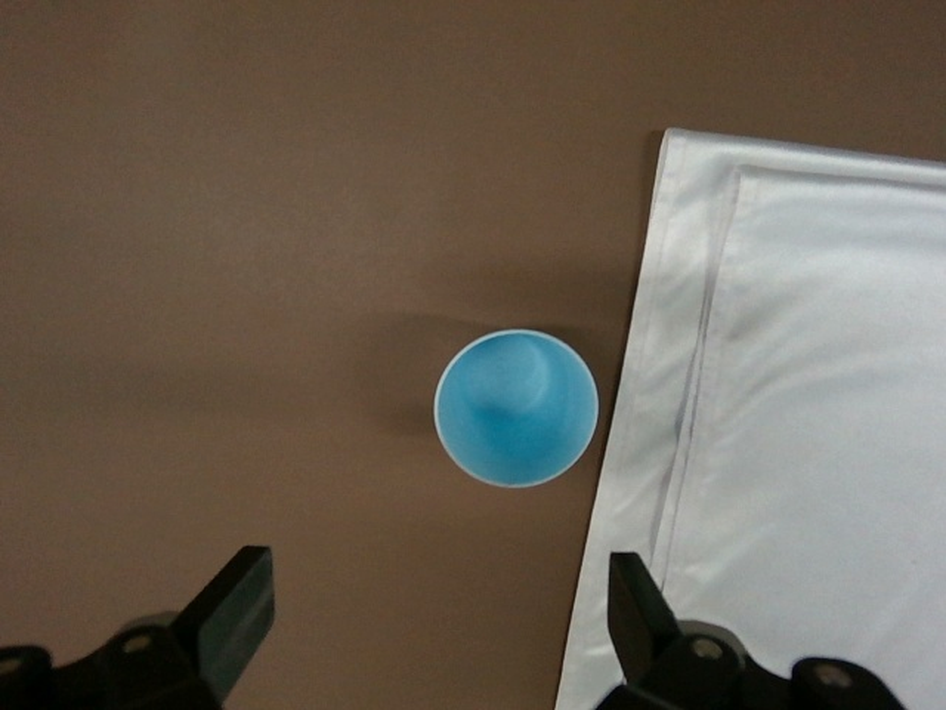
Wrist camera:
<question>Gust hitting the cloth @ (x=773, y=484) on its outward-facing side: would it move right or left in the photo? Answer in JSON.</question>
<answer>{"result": "left"}</answer>
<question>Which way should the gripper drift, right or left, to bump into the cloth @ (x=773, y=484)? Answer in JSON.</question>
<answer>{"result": "right"}</answer>
